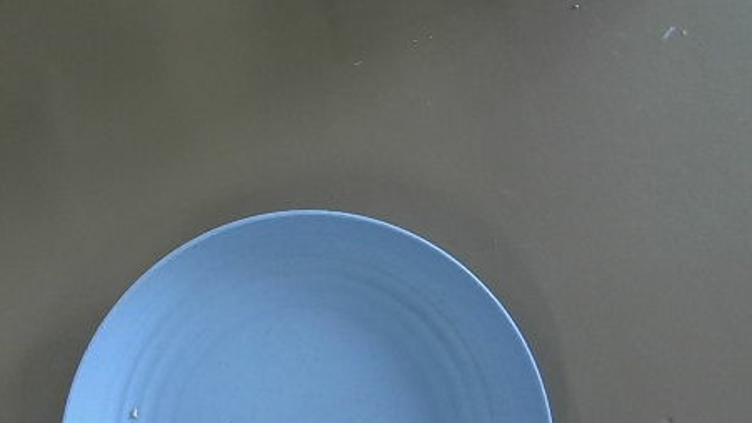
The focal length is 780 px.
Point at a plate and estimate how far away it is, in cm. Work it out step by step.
Position in the image: (309, 403)
Opposite edges: (69, 397), (547, 397)
Apparent size = 547 - 69 = 478 px
True size: about 21.9 cm
Distance from the camera = focal length * true size / apparent size = 780 * 21.9 / 478 = 35.7 cm
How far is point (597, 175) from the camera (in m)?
0.395
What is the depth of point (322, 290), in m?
0.380
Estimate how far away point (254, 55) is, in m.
0.397
